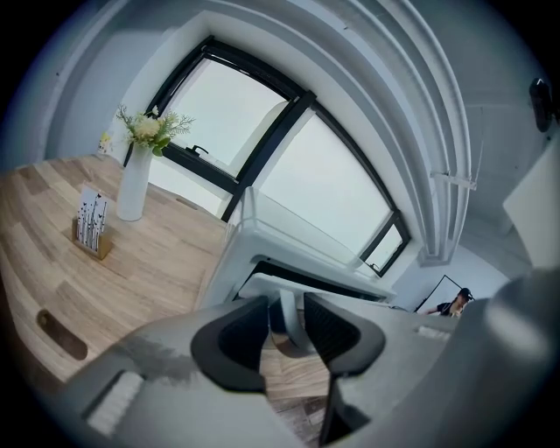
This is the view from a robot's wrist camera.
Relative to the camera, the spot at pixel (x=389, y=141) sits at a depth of 739 mm.
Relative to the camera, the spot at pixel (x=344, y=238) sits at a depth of 1411 mm.
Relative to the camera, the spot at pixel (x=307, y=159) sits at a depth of 983 mm.
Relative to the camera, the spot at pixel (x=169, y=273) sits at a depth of 255 mm.
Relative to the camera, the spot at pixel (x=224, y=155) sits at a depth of 846 mm.
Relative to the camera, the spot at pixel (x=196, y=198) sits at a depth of 877 mm.
